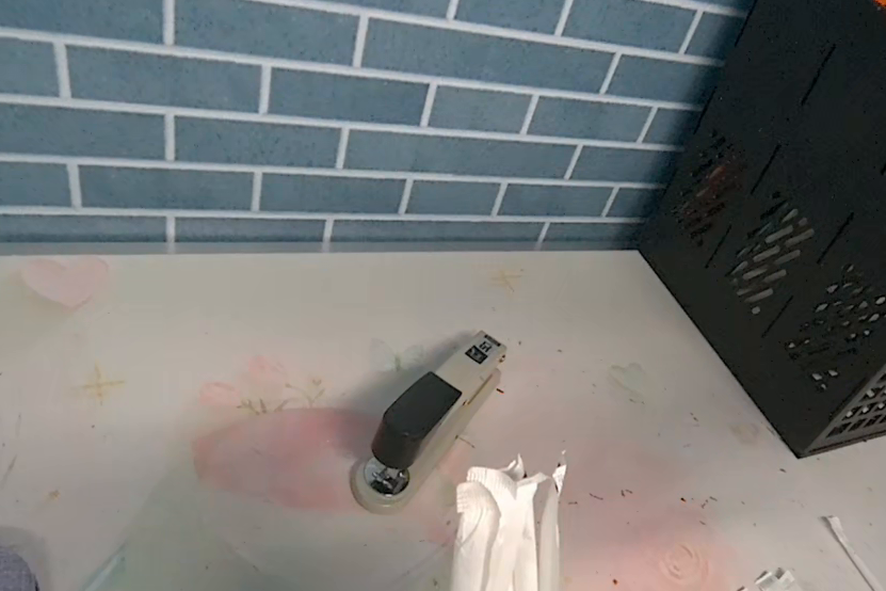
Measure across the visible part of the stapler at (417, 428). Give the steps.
Physical size ≈ 14.1 cm
Edges: (360, 504), (489, 335)
Size in pixels = √((489 - 360)² + (504 - 335)²) = 213 px
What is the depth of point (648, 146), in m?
0.676
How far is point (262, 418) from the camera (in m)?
0.450
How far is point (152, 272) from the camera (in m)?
0.502
